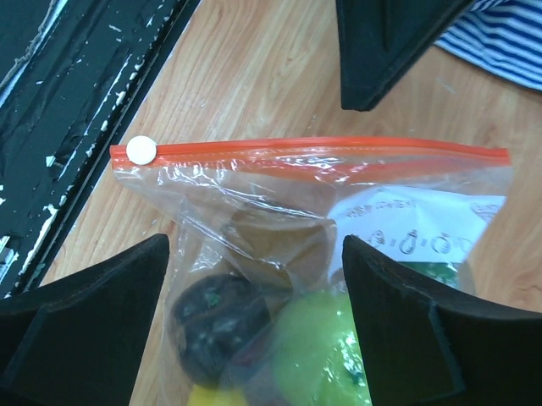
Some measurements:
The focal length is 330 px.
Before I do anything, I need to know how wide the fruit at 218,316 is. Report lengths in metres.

0.055

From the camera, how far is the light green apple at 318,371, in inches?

7.1

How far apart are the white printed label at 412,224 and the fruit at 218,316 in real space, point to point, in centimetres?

11.9

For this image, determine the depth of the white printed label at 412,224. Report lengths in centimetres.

17.8

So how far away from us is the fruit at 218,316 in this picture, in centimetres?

18.5

